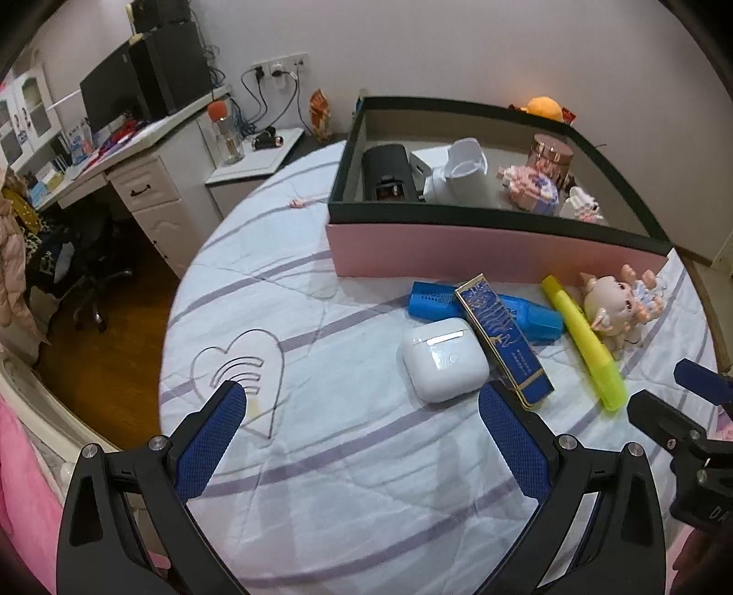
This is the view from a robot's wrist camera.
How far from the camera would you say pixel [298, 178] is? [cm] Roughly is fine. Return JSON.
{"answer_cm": 27}
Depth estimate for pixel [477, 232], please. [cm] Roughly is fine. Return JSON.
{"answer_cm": 15}
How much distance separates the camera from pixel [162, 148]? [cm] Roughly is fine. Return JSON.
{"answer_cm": 62}
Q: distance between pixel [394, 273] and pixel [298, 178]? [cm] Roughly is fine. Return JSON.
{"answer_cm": 16}
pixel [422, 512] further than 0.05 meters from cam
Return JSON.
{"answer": true}
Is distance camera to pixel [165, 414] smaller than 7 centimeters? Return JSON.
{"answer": false}
